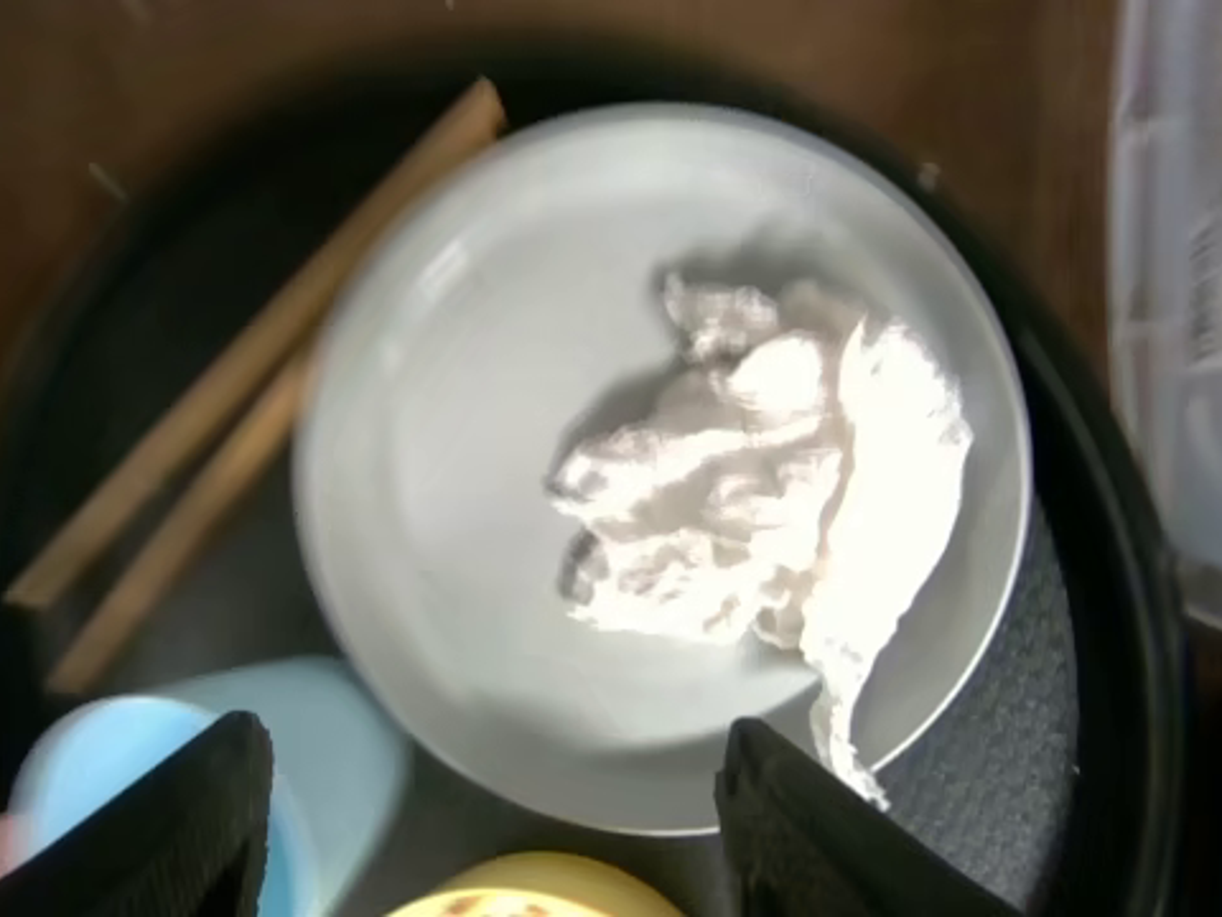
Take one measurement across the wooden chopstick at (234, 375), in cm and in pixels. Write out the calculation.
Physical size ≈ 26.6 cm
Edges: (19, 605), (497, 96)
Size in the image = √((497 - 19)² + (605 - 96)²) = 698 px
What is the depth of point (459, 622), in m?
0.27
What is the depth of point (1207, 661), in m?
0.20
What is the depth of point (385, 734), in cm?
27.7
